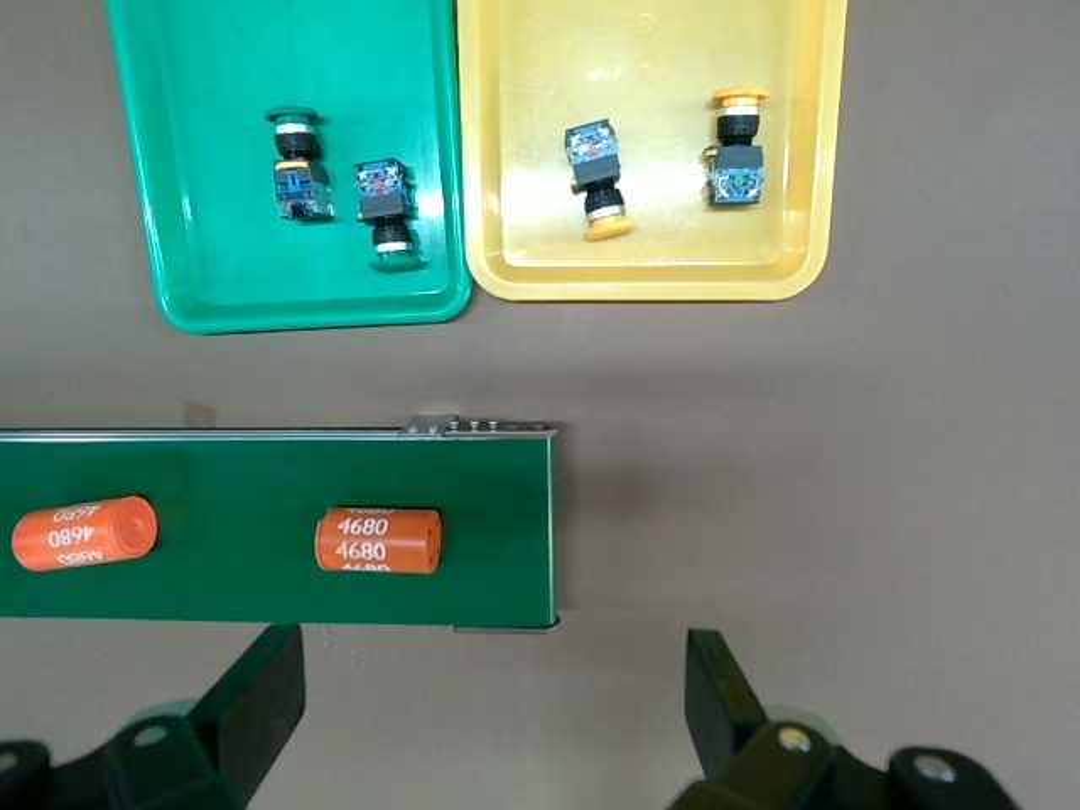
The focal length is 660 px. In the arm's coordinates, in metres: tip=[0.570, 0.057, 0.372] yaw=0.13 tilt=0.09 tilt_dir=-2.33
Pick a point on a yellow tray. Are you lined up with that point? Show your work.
Yellow tray: pixel (549, 66)
Going straight down, the gripper lands at: (559, 400)
Offset right in the image ≈ -0.004 m
Offset up in the image ≈ 0.254 m
Image right, in the arm's axes = (cos(yaw), sin(yaw)) = (cos(0.13), sin(0.13)) = (0.992, 0.130)
Image up, in the arm's axes = (-sin(yaw), cos(yaw)) = (-0.130, 0.992)
Move = offset right × image right + offset up × image up = -0.004 × (0.992, 0.130) + 0.254 × (-0.130, 0.992) = (-0.037, 0.251) m
Target = tip + move = (0.570, 0.057) + (-0.037, 0.251) = (0.533, 0.308) m
Distance to move = √((-0.037)² + 0.251²) = 0.254 m
Lined up (within 0.02 m)? 0.254 ≥ 0.02, so no
